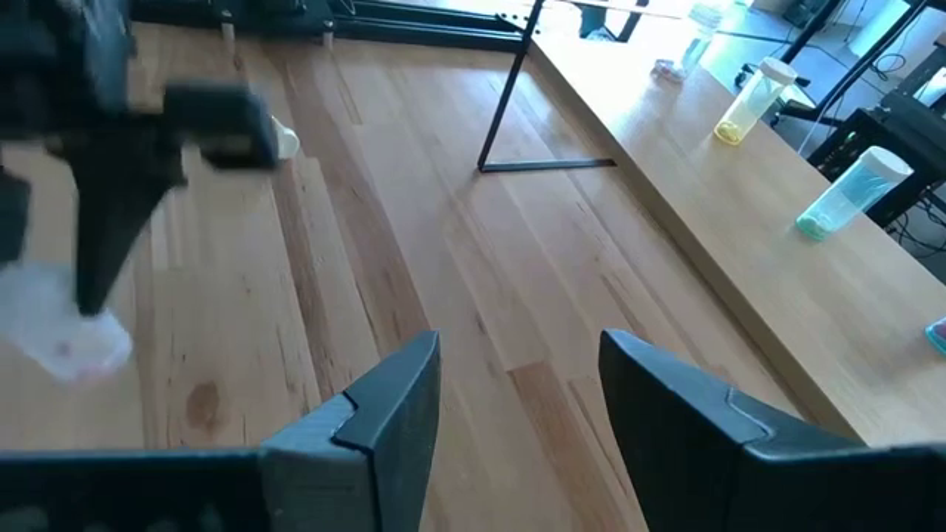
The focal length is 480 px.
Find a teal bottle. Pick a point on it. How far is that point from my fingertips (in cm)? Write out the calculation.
Where the fingertips would meet: at (528, 348), depth ≈ 10.9 cm
Teal bottle: at (850, 192), depth ≈ 29.9 cm
Ahead = object depth − fingertip depth = 29.9 − 10.9 = 19.0 cm
Right of the fingertips ≈ 22.2 cm
Down from the fingertips ≈ -6.5 cm
Distance = √(ahead² + right² + down²) = √(19.0² + 22.2² + (-6.5)²) = 29.9 cm
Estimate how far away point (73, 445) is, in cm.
25.2
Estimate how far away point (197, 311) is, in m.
0.320
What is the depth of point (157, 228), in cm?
35.0
